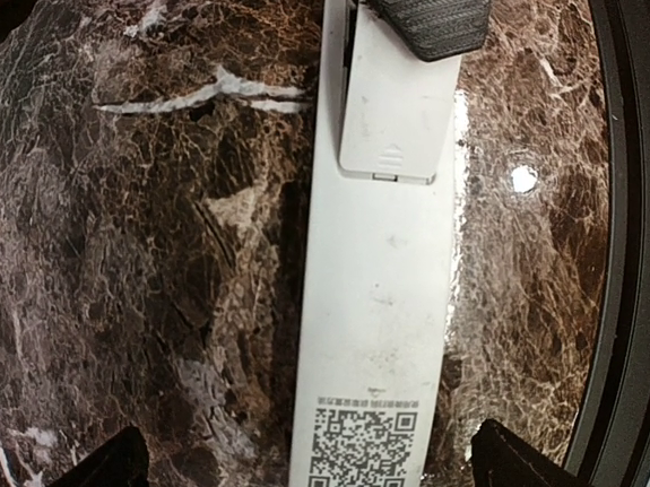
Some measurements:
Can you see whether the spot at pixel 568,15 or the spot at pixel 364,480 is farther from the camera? The spot at pixel 568,15
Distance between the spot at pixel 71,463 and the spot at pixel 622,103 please 25.0 centimetres
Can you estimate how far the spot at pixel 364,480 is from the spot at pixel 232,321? 5.8 centimetres
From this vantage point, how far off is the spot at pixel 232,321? 10.9 centimetres
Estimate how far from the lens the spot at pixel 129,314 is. 10.9 centimetres
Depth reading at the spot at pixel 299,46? 11.2 centimetres
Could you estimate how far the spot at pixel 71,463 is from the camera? 10.7 centimetres
